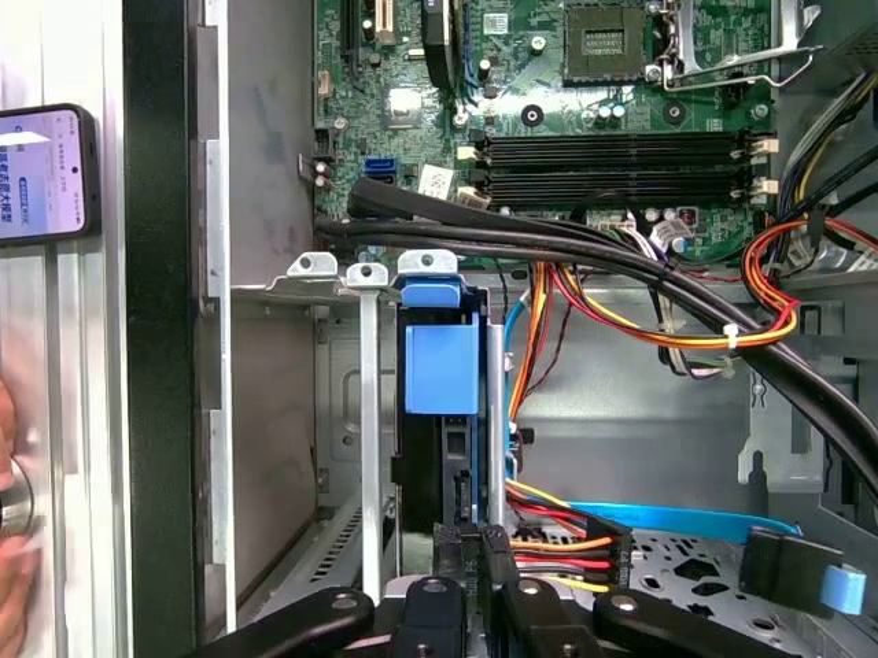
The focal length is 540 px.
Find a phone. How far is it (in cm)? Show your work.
Location: (45, 172)
Opposite edges: (50, 106), (50, 240)
Size in pixels = 240 - 106 = 134 px
True size: about 7.9 cm
Depth = focal length * true size / size in pixels = 540 * 7.9 / 134 = 31.8 cm
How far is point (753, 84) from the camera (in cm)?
27.6
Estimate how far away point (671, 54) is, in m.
0.281
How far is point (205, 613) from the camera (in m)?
0.152
